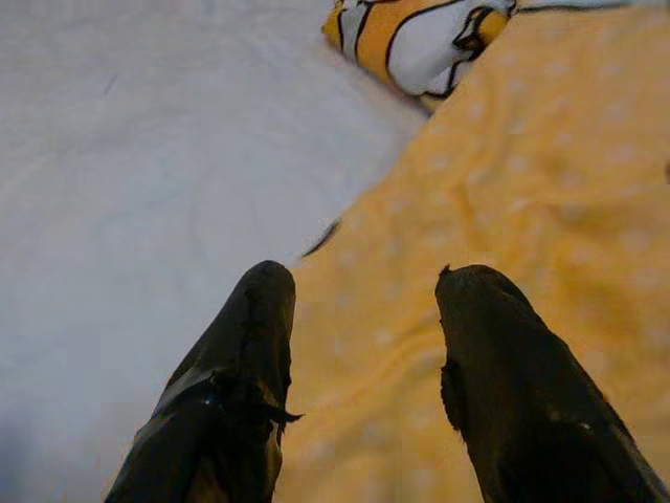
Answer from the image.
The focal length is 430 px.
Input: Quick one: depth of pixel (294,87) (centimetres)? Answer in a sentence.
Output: From the viewpoint of this photo, pixel (294,87) is 42.9 cm away.
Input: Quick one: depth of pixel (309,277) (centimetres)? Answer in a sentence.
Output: From the viewpoint of this photo, pixel (309,277) is 22.9 cm away.
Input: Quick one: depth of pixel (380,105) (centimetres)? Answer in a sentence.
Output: From the viewpoint of this photo, pixel (380,105) is 38.4 cm away.
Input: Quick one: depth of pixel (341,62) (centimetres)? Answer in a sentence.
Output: From the viewpoint of this photo, pixel (341,62) is 45.1 cm away.
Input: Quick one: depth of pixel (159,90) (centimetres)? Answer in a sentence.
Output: From the viewpoint of this photo, pixel (159,90) is 46.6 cm away.
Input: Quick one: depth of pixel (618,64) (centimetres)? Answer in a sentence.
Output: From the viewpoint of this photo, pixel (618,64) is 22.1 cm away.
